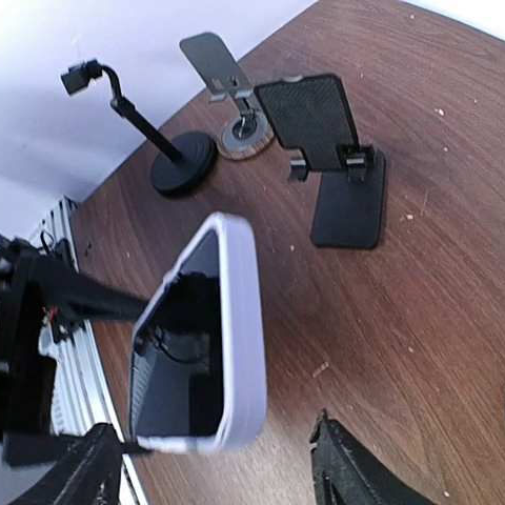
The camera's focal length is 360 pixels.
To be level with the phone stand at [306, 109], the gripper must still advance 20 centimetres.
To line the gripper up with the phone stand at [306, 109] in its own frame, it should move 7 centimetres to the right and 8 centimetres up.
